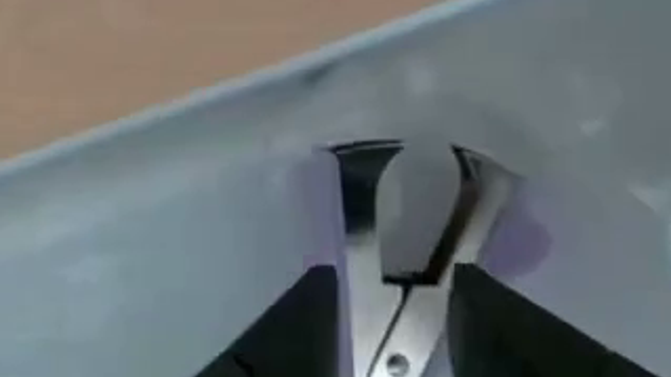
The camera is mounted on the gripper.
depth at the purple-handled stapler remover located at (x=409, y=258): 14.9 centimeters.
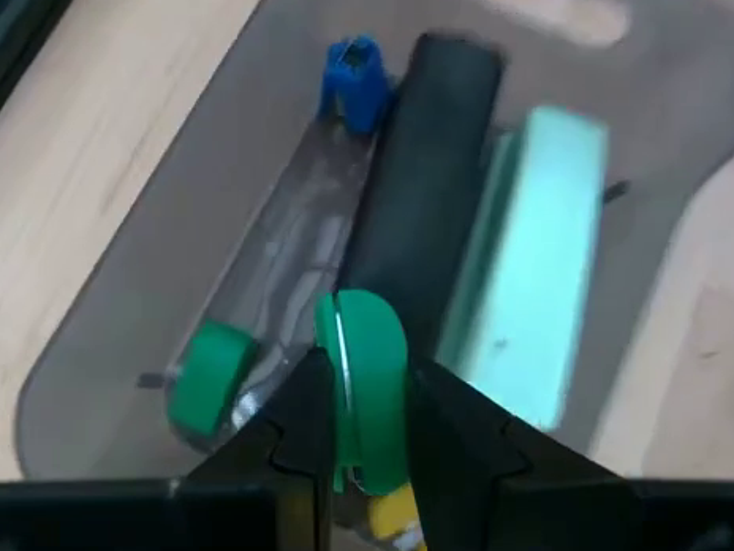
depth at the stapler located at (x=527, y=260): 15.7 centimeters.
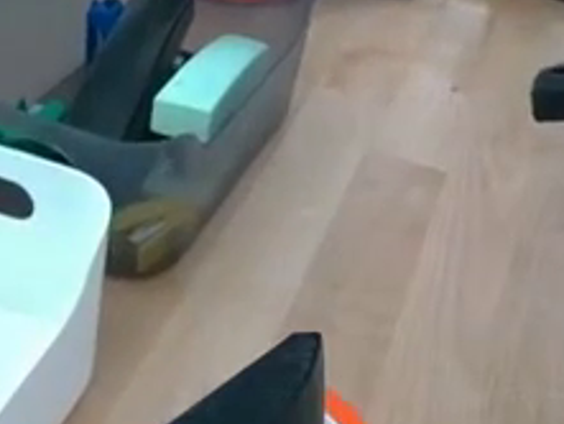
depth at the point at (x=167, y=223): 36.9 centimeters.
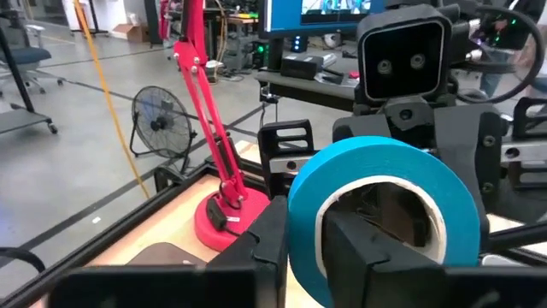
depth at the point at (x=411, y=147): 8.6 centimeters.
